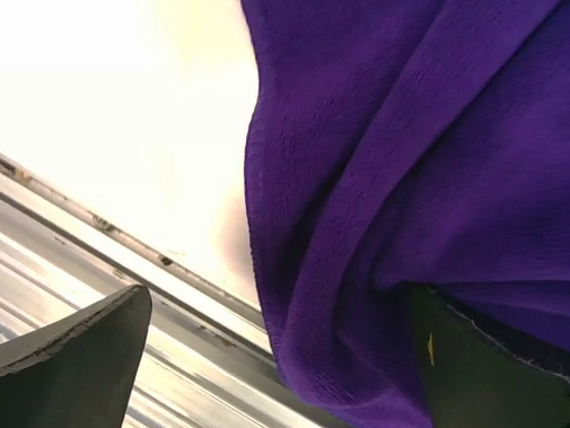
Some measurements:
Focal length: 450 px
- Distance between the spot at 369,128 and the spot at 6,178 please
Answer in mm. A rough figure will do. Just the number.
= 163
- Distance between the spot at 288,35 and the spot at 408,355 please
Answer in mm. A rough figure will do. Just the number.
= 110
- Distance between the spot at 260,316 and the spot at 34,361 please
Answer in mm. A rough figure will do. Just the number.
= 104
- Compared with the spot at 408,355, is the spot at 260,316 closer to the camera? (yes/no)
= No.
- Which is further off, the spot at 288,35 or the spot at 34,361?
= spot at 288,35
- Checking: how far is the spot at 9,390 from my camera right now? Answer in mm. A rough figure will do. Just the number.
= 76
